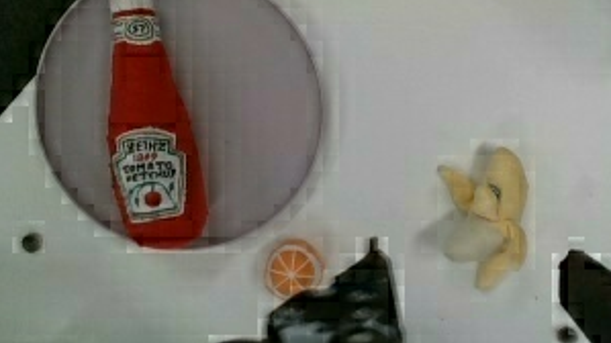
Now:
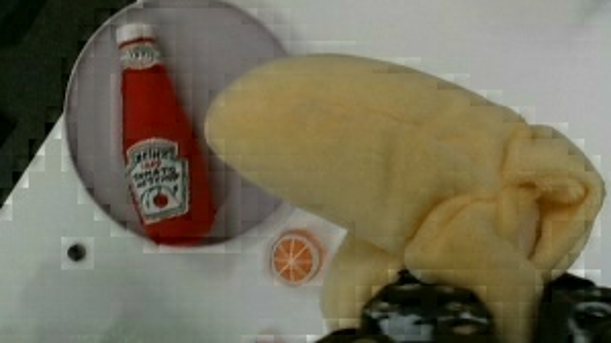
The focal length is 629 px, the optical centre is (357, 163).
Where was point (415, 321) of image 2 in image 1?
on the gripper
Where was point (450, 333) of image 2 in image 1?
on the gripper
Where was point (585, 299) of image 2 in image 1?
on the gripper
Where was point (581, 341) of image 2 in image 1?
on the gripper
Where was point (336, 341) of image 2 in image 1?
on the gripper
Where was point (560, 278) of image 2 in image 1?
on the gripper
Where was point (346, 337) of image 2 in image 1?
on the gripper
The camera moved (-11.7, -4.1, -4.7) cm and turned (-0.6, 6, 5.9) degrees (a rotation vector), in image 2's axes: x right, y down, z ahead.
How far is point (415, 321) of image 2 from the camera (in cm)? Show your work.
In image 1: it moves with the camera, so can't triangulate
Estimated depth ~ 11.7 cm
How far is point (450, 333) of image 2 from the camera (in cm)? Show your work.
In image 1: it moves with the camera, so can't triangulate
Estimated depth ~ 11.2 cm
